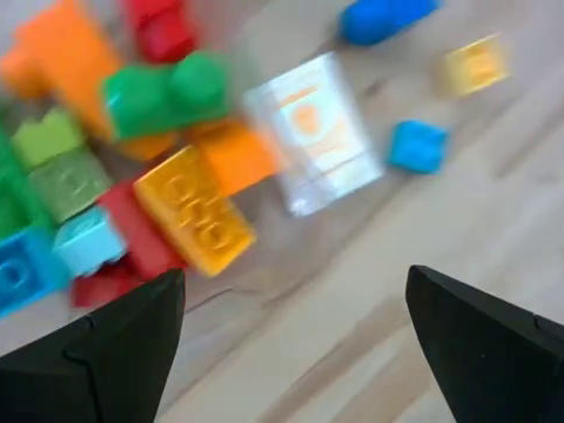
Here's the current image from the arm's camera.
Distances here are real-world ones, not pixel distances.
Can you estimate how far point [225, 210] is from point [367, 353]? Approximately 17.4 cm.
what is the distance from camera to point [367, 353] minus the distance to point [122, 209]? Approximately 10.1 cm.
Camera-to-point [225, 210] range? Approximately 20.7 cm.
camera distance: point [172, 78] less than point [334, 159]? Yes.
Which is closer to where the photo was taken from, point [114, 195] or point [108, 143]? Point [114, 195].
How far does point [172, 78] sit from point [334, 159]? Approximately 12.1 cm.
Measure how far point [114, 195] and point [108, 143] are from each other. Approximately 5.6 cm.
